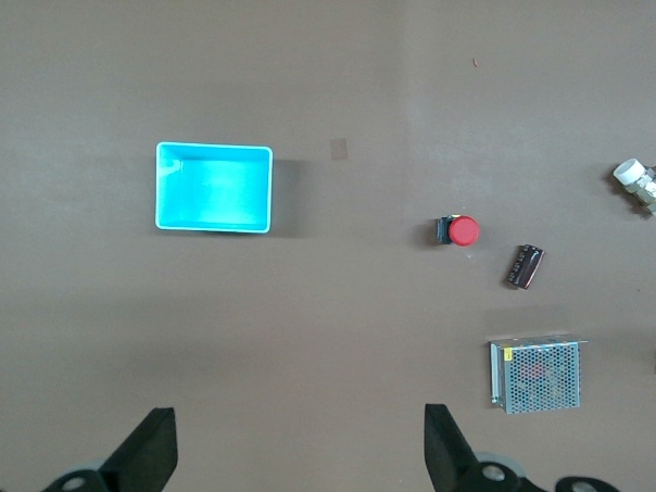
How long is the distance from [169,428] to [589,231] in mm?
657

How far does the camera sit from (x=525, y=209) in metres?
0.616

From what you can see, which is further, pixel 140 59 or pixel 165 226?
pixel 140 59

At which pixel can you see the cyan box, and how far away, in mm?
[215, 188], 598 mm

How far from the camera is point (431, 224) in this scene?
24.13 inches

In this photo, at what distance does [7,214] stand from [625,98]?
901 millimetres

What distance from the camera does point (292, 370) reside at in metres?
0.618

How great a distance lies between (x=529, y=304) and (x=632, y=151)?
270 millimetres

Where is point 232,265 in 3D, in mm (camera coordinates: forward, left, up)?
(607, 137, -28)

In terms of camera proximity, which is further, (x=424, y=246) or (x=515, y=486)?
(x=424, y=246)

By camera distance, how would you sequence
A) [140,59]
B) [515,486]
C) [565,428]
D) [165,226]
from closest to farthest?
[515,486], [165,226], [140,59], [565,428]

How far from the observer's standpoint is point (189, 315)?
0.608m

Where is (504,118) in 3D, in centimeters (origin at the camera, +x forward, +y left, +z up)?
(60.7, -25.4, 18.3)

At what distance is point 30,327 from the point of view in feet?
1.972

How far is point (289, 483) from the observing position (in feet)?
2.060

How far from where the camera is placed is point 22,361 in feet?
1.980

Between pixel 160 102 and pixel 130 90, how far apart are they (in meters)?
0.043

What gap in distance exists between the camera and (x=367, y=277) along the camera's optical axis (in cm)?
61.4
